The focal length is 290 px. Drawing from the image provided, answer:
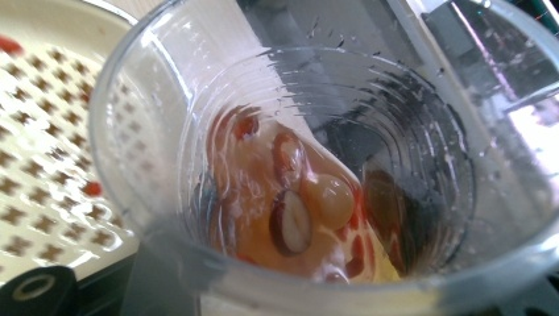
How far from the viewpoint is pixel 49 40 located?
0.492ft

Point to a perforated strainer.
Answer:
(41, 132)

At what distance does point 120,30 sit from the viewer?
6.37 inches

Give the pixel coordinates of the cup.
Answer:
(297, 163)
